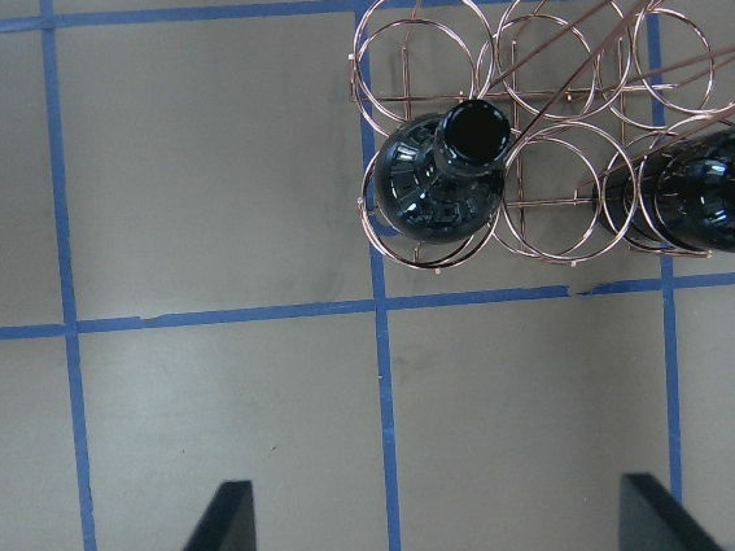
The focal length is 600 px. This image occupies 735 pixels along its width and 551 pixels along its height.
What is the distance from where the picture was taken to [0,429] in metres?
0.485

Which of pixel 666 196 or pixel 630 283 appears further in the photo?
pixel 630 283

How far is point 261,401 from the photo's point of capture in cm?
48.5

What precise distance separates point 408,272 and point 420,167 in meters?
0.186

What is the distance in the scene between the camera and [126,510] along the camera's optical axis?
19.27 inches

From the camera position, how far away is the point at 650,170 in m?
0.371

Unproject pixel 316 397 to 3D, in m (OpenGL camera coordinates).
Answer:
(-0.040, -0.098, -0.485)

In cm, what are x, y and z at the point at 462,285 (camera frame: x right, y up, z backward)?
(7.6, -0.8, -48.0)

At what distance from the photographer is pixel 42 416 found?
19.09 inches

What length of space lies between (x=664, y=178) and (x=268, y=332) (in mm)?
306

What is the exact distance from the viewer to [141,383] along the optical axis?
484mm

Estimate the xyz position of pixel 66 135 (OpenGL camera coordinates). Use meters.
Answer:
(-0.234, 0.109, -0.473)

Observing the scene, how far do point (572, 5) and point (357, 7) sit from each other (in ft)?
0.564

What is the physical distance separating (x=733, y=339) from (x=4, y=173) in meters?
0.599

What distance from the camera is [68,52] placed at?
0.470 metres

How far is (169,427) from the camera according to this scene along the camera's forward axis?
486 mm

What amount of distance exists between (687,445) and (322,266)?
33.6cm

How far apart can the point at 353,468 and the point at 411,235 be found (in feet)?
0.788

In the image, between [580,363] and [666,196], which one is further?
[580,363]

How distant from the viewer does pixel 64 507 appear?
1.604ft
